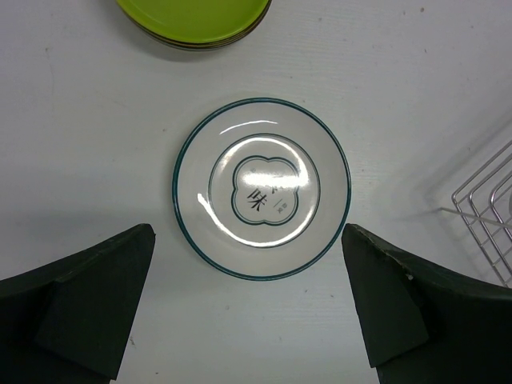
Assess: is the white plate at <262, 178> too wide for a finger spread of 0.46 meters?
A. No
B. Yes
-> A. No
The green plate at <196, 22> is the goal: which vertical direction on screen gets the white plate at <262, 178> there?
A. up
B. down
-> A. up
